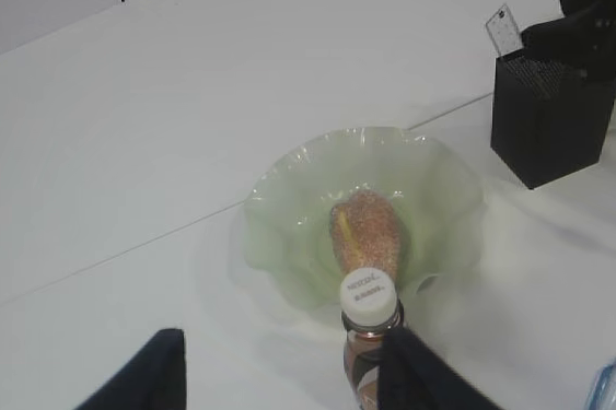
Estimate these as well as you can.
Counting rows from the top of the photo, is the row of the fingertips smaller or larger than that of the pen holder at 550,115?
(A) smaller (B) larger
(B) larger
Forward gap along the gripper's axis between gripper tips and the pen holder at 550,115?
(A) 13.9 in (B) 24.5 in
(A) 13.9 in
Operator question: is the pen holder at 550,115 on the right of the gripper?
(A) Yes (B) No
(A) Yes
